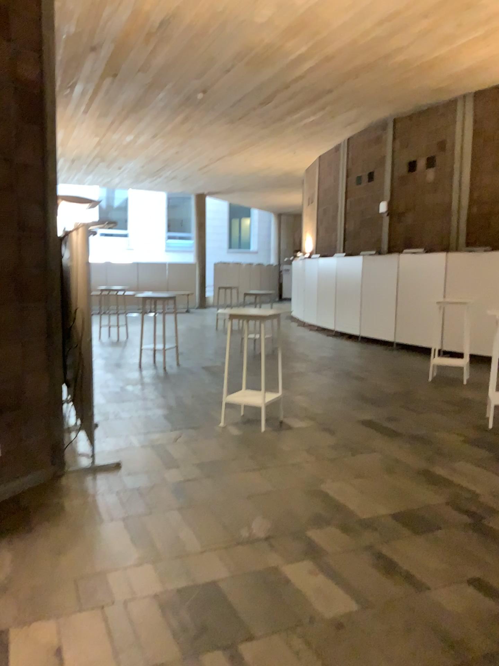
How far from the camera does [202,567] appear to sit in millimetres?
2916

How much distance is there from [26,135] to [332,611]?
3529 mm

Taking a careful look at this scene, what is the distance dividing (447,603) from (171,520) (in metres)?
1.65

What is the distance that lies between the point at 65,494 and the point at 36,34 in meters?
3.19

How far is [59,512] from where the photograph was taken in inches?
140

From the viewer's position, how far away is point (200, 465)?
4.42m

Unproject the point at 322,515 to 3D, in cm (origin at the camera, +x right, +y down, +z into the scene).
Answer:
(47, 122, 355)

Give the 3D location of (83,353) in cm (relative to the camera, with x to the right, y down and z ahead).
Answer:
(-135, 23, 452)

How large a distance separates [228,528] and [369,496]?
108 cm

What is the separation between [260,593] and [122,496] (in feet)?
4.76

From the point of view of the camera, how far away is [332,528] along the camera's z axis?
337cm

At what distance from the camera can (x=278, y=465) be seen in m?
4.43

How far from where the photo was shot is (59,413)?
4340 mm

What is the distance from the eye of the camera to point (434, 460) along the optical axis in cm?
457

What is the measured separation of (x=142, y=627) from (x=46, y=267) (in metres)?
2.62

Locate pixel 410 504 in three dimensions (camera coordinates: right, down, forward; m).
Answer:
(1.09, 1.21, 3.72)

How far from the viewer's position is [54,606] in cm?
257

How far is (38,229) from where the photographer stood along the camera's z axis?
3.98m
